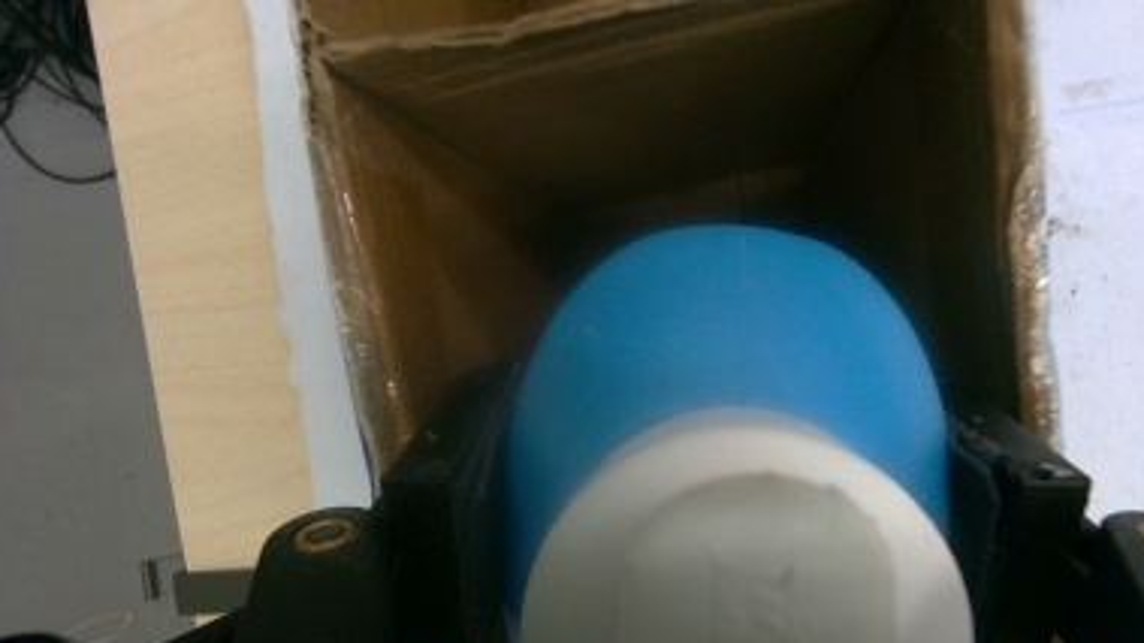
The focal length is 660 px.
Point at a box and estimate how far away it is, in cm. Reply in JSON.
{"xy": [535, 128], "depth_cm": 13.9}
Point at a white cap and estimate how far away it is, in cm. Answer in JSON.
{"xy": [747, 593], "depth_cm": 5.4}
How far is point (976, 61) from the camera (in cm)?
9.1
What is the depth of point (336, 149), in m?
0.10
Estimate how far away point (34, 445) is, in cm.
102.0
